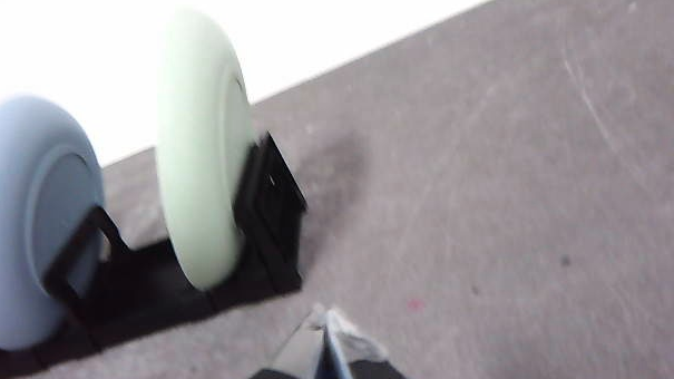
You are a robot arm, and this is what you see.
Quick sanity check: is the light blue plate located at (31, 168) closer than 50 cm to the end effector tips?
Yep
